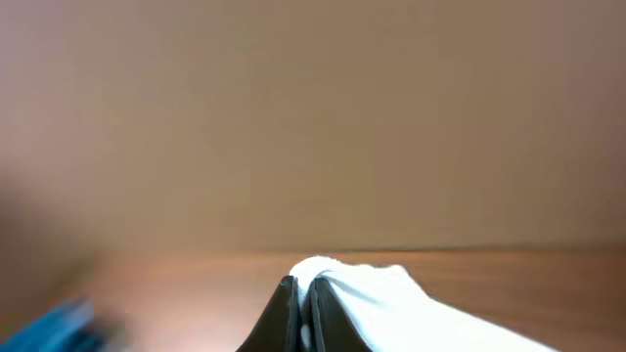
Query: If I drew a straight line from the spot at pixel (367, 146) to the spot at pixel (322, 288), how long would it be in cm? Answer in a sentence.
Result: The segment joining the spot at pixel (367, 146) and the spot at pixel (322, 288) has a length of 37.4cm.
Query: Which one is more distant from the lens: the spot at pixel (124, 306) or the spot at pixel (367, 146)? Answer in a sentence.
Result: Of the pair the spot at pixel (124, 306) and the spot at pixel (367, 146), the one farther out is the spot at pixel (124, 306).
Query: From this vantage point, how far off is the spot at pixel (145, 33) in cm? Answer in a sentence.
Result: Measured from the camera, the spot at pixel (145, 33) is 39.6cm away.
